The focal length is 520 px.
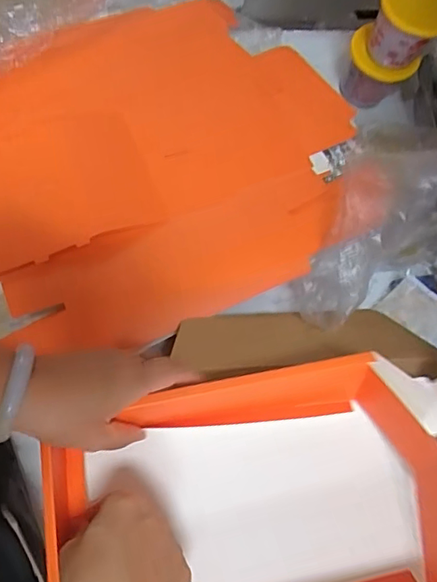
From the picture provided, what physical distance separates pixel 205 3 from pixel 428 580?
69.2cm

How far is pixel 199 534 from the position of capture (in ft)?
1.204

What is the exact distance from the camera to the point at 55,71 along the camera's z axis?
24.37 inches

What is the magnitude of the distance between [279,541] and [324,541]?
0.102ft

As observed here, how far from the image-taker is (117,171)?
0.566 m

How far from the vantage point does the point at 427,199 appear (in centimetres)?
51.4

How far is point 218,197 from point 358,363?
0.260 m

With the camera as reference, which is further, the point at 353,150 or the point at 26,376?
the point at 353,150

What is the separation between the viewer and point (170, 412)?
377mm

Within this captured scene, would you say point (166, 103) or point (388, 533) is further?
point (166, 103)

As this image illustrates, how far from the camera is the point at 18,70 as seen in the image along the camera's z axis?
0.609 meters

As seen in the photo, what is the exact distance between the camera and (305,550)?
1.206ft

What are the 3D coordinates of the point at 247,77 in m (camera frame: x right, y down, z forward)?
(0.030, -0.247, 0.635)

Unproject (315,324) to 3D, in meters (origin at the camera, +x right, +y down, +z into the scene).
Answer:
(0.088, 0.032, 0.502)

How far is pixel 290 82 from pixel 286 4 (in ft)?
2.646

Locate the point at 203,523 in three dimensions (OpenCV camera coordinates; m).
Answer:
(-0.012, 0.170, 0.371)

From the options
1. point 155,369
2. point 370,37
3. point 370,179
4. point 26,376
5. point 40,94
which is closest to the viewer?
point 26,376

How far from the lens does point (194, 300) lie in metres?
0.527

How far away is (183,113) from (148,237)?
16.0 cm

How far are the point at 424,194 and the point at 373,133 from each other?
0.461 feet

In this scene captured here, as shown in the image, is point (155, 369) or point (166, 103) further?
point (166, 103)

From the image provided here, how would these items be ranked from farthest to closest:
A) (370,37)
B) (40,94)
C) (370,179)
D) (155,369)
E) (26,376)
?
(370,37) → (40,94) → (370,179) → (155,369) → (26,376)

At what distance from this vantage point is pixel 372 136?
620 mm
